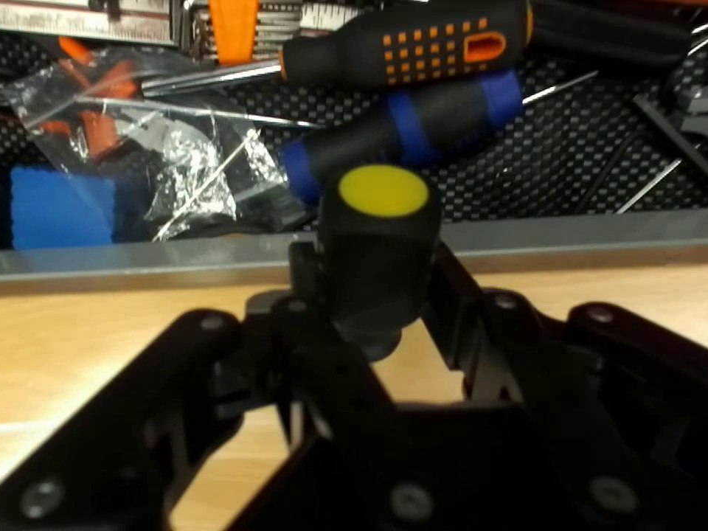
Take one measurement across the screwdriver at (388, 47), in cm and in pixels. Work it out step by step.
Physical size ≈ 18.2 cm
Edge pixels: (142, 83), (532, 26)
Size in the image = √((532 − 142)² + (83 − 26)²) = 394 px
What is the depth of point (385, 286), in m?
0.139
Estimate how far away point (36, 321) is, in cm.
19.9
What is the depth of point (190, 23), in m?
0.267
